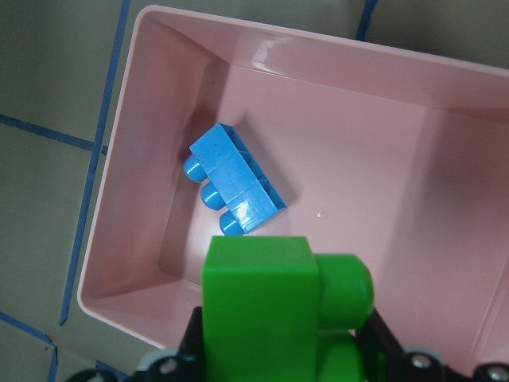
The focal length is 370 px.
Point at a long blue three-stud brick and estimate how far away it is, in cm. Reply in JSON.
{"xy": [239, 186], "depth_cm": 32.0}
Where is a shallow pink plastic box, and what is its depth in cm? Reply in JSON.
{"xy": [380, 142], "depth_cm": 31.8}
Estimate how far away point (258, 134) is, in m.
0.349
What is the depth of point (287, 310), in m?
0.129
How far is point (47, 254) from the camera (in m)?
0.437
